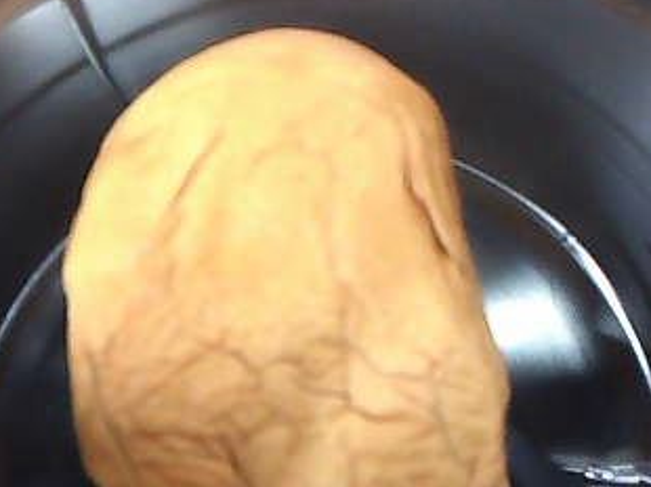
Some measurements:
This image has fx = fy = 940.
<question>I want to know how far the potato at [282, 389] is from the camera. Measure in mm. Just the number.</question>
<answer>83</answer>
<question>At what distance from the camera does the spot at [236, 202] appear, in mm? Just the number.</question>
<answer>87</answer>
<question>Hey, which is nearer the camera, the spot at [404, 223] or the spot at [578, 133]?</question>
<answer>spot at [404, 223]</answer>
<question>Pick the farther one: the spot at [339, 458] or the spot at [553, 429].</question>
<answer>spot at [553, 429]</answer>
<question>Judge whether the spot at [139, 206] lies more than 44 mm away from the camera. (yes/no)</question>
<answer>Yes.</answer>
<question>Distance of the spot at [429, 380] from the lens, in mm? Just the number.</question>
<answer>85</answer>
